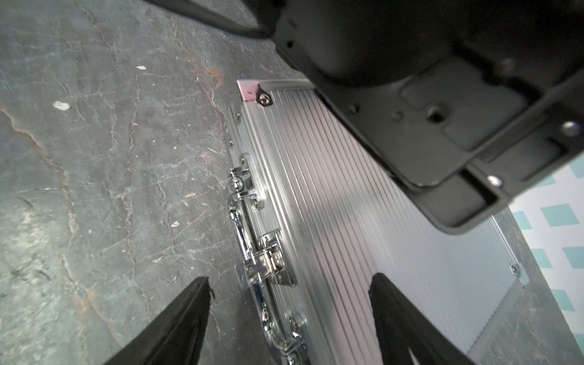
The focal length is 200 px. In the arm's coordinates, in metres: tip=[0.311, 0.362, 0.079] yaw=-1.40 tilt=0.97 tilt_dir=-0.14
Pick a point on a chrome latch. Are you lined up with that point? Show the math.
Chrome latch: pixel (268, 262)
Spot straight below the gripper: (254, 288)
Offset right in the picture ≈ -0.004 m
Offset up in the picture ≈ 0.014 m
Picture right, in the arm's axes = (cos(yaw), sin(yaw)) = (cos(-1.40), sin(-1.40)) = (0.170, -0.985)
Picture up, in the arm's axes = (-sin(yaw), cos(yaw)) = (0.985, 0.170)
Move = offset right × picture right + offset up × picture up = -0.004 × (0.170, -0.985) + 0.014 × (0.985, 0.170) = (0.013, 0.006) m
Target = tip + move = (0.311, 0.362) + (0.013, 0.006) = (0.324, 0.368) m
Distance to move = √(0.013² + 0.006²) = 0.014 m
Lined up (within 0.02 m)? 0.014 < 0.02, so yes
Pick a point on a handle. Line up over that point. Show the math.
Handle: pixel (242, 228)
Spot straight below the gripper: (254, 288)
Offset right in the picture ≈ -0.013 m
Offset up in the picture ≈ 0.038 m
Picture right, in the arm's axes = (cos(yaw), sin(yaw)) = (cos(-1.40), sin(-1.40)) = (0.170, -0.985)
Picture up, in the arm's axes = (-sin(yaw), cos(yaw)) = (0.985, 0.170)
Move = offset right × picture right + offset up × picture up = -0.013 × (0.170, -0.985) + 0.038 × (0.985, 0.170) = (0.035, 0.019) m
Target = tip + move = (0.311, 0.362) + (0.035, 0.019) = (0.346, 0.381) m
Distance to move = √(0.035² + 0.019²) = 0.040 m
Lined up already (within 0.02 m)? 0.040 ≥ 0.02, so no
